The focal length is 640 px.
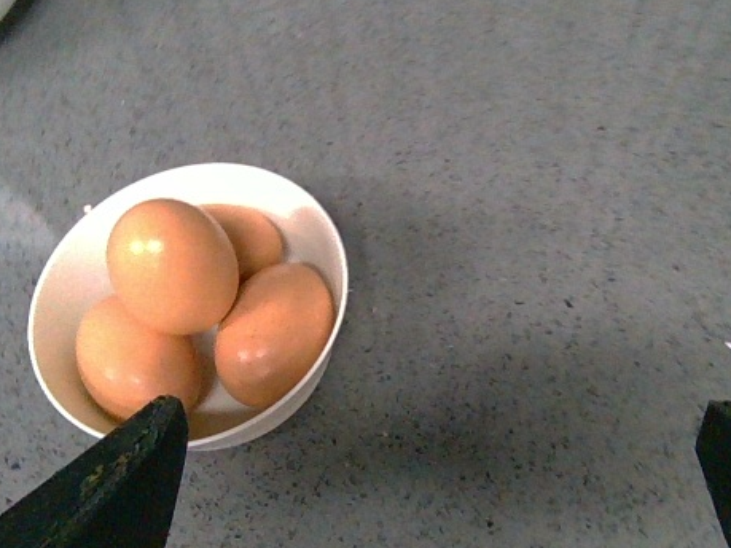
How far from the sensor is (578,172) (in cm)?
30.4

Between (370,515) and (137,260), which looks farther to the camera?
(370,515)

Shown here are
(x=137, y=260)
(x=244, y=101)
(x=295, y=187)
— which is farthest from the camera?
(x=244, y=101)

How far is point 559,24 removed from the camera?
0.363 meters

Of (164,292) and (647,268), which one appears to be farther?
(647,268)

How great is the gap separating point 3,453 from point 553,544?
216mm

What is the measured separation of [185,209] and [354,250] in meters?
0.097

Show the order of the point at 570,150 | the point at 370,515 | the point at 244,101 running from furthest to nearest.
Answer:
the point at 244,101 > the point at 570,150 > the point at 370,515

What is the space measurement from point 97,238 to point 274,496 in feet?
0.407

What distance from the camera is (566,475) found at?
232 millimetres

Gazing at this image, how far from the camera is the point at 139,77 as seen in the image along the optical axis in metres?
0.367

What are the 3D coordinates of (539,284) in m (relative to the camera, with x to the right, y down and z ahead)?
(0.075, 0.005, 0.274)

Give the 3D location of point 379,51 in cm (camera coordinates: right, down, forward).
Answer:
(0.8, -12.7, 36.2)

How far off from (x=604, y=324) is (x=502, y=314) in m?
0.042

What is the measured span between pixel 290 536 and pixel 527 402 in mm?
103

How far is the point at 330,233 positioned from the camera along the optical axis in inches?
9.64

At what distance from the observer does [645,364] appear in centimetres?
25.1

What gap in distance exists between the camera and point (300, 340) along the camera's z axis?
0.226 metres

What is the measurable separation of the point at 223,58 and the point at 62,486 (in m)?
0.332

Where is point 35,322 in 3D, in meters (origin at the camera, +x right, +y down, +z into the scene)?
(-0.121, 0.018, 0.234)

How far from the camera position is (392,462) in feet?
0.788

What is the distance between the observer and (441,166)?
12.34 inches

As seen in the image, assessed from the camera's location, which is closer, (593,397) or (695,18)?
(593,397)
